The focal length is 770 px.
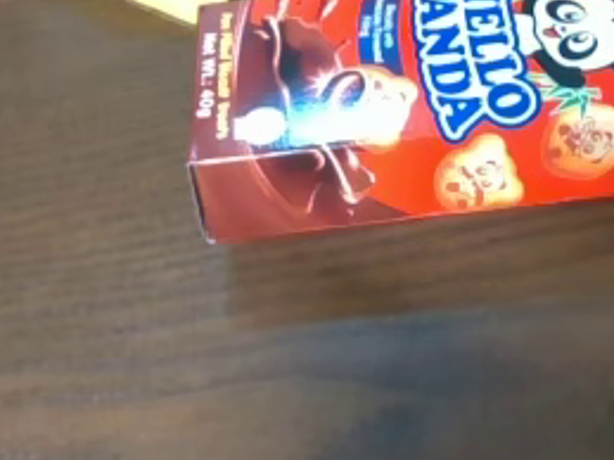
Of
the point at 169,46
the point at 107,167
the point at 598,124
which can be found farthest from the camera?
the point at 169,46

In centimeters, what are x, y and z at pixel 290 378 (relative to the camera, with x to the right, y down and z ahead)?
(-0.4, 3.8, 20.5)

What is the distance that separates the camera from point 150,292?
22.4 centimetres

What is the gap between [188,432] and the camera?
0.203 m

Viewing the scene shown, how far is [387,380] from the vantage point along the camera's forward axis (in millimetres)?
200

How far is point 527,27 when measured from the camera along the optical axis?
196 mm

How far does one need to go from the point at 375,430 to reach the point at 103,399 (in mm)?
73

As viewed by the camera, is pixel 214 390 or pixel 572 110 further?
pixel 214 390

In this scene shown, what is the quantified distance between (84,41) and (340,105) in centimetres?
12.9

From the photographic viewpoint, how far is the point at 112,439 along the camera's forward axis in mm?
205

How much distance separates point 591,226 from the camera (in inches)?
8.29

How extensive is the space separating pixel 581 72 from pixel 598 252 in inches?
2.00

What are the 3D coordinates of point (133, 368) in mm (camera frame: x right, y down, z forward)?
(-46, 37, 213)

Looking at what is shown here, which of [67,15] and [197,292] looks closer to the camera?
[197,292]

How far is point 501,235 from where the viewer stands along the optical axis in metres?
0.214

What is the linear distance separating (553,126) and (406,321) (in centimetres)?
6.4

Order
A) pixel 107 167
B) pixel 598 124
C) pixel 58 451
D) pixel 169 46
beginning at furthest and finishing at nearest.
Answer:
pixel 169 46 → pixel 107 167 → pixel 58 451 → pixel 598 124

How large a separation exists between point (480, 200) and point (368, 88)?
40 mm

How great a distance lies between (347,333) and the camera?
0.208 m

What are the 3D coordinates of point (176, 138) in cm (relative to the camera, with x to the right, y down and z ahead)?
(-4.2, -3.0, 25.0)

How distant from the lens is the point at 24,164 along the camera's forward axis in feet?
0.836

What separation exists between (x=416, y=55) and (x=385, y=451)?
0.100 meters

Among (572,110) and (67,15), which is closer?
(572,110)
